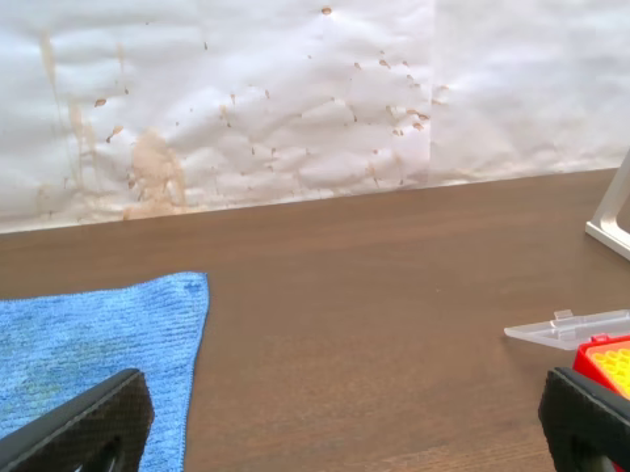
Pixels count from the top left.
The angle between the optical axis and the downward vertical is 62 deg.
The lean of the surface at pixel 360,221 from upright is 90 deg.
